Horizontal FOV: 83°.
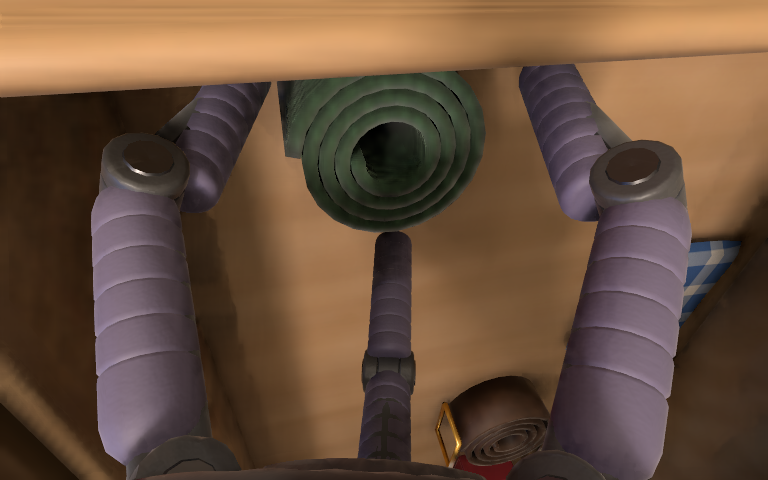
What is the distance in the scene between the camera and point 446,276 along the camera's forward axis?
25.2cm

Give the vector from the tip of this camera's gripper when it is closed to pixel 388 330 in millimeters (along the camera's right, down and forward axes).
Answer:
(-1, 52, 8)

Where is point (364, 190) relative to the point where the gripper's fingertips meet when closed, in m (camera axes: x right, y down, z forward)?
(-0.008, 0.009, 0.002)

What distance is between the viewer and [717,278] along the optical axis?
0.30 meters

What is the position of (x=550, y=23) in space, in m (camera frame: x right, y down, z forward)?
(0.025, -0.033, 0.066)

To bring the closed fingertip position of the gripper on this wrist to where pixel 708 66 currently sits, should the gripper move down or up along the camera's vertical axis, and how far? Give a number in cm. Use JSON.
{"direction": "up", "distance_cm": 5.6}

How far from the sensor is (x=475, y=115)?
121mm

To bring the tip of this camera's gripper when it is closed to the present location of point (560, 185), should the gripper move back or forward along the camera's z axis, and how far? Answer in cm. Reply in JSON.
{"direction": "back", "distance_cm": 4.4}

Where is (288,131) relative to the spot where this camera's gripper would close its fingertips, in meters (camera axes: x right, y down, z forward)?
(-0.028, -0.005, -0.013)

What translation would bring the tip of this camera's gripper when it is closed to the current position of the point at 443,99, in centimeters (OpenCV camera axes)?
(1.3, -1.3, -1.2)

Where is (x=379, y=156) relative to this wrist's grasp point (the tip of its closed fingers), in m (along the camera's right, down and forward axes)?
(-0.004, -0.004, 0.016)

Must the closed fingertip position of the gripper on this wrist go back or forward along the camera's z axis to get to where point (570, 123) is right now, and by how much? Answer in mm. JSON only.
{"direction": "back", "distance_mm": 40}

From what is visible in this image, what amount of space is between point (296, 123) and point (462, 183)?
5.4 centimetres

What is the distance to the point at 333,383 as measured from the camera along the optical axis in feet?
0.96

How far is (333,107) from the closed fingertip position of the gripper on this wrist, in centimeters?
2.5

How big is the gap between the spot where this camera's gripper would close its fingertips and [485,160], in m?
0.09

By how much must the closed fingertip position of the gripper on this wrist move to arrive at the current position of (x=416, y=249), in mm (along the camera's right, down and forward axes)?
(15, 29, 105)

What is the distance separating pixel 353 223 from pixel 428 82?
47 mm

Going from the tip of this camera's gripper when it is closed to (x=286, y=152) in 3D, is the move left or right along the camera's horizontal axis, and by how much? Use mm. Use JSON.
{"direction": "left", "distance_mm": 28}

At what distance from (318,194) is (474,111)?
50 mm
